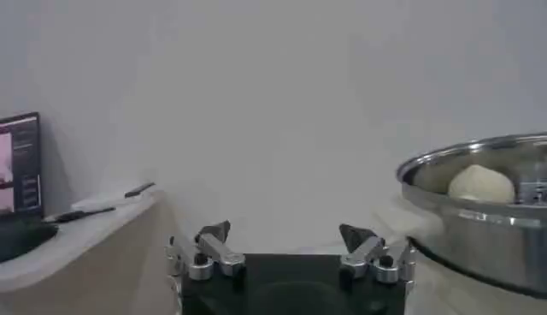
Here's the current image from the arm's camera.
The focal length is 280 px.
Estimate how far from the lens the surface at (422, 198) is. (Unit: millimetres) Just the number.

284

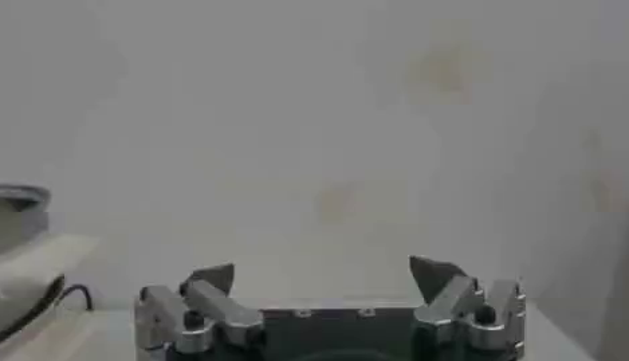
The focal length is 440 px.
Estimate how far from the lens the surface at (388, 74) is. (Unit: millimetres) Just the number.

568

